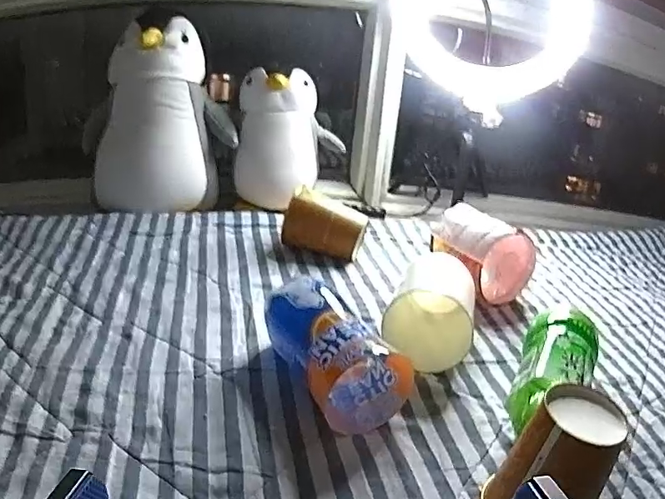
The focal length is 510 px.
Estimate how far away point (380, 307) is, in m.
0.509
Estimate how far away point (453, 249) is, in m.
0.533
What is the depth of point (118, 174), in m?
0.642
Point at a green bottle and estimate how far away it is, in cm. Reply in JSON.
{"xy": [561, 346], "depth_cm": 36.1}
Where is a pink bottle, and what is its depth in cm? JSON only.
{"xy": [496, 252], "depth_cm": 49.5}
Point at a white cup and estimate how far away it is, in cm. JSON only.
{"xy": [431, 312], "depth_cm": 39.5}
